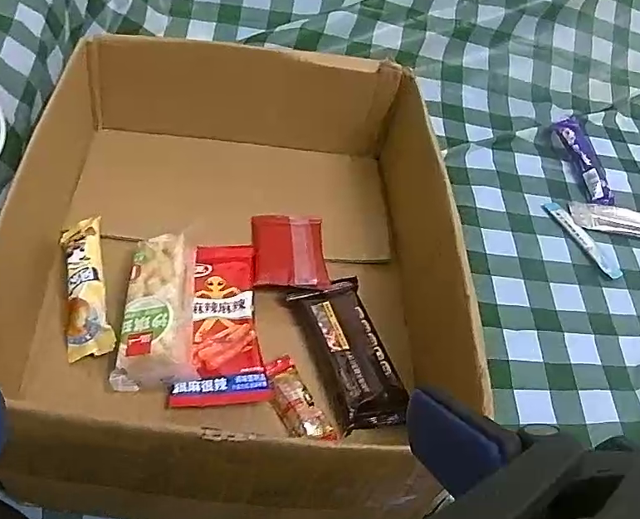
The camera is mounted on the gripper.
Q: Which one is closer up, the spot at [390, 41] or the spot at [418, 202]?
(1) the spot at [390, 41] (2) the spot at [418, 202]
A: (2) the spot at [418, 202]
